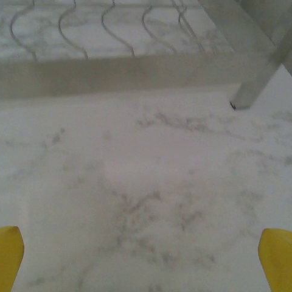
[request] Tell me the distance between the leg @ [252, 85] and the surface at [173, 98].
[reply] 71 mm
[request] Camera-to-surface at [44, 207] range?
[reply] 158 mm
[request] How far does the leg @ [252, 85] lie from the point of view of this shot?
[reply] 214 mm
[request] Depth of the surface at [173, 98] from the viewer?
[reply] 236 mm
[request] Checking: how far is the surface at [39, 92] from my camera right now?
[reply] 154 mm
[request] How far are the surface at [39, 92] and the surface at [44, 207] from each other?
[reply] 76 mm
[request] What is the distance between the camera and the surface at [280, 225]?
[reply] 180 mm
